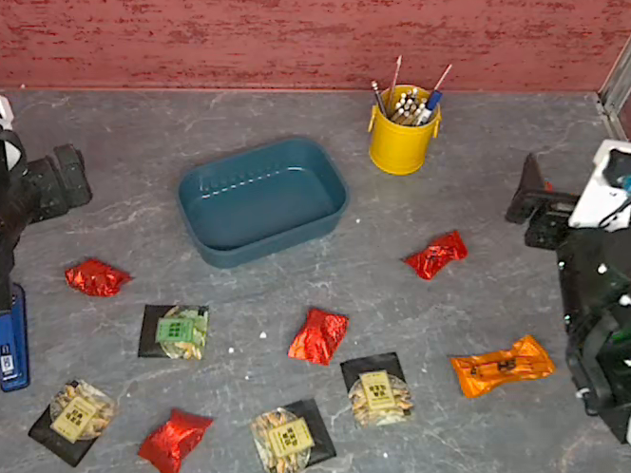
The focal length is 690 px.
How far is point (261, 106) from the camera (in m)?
1.22
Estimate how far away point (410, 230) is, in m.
1.06
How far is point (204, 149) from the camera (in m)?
1.16
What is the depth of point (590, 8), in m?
1.14
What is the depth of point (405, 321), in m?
0.96
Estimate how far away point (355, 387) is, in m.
0.90
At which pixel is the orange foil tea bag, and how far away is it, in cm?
(474, 374), 88.3 cm
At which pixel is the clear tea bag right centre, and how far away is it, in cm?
(378, 393), 88.9 cm
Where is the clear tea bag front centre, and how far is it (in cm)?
(283, 442), 85.1 cm
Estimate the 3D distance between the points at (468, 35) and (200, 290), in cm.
63.3
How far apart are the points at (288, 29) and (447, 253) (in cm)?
45.0
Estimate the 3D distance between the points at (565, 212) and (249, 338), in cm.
45.1
